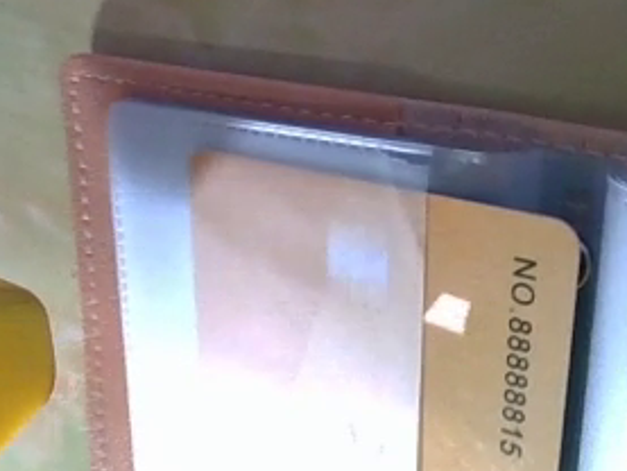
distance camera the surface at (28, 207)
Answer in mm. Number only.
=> 157
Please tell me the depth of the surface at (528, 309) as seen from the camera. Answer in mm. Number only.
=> 99
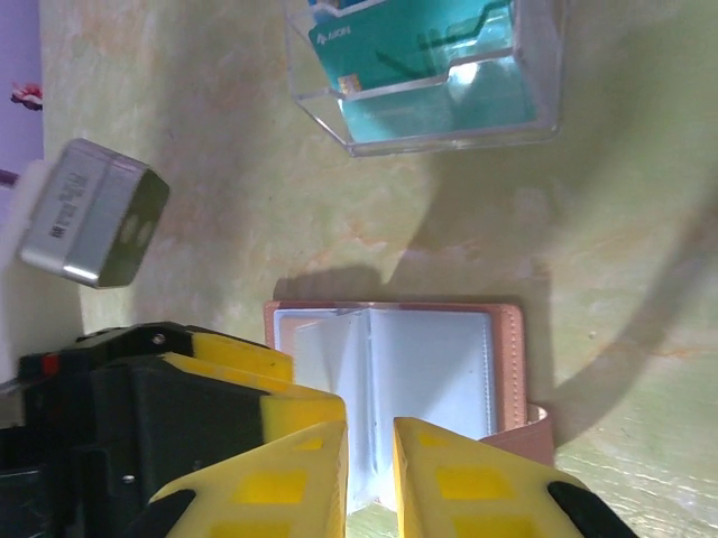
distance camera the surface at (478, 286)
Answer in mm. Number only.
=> 191
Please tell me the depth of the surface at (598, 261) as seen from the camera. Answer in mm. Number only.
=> 161
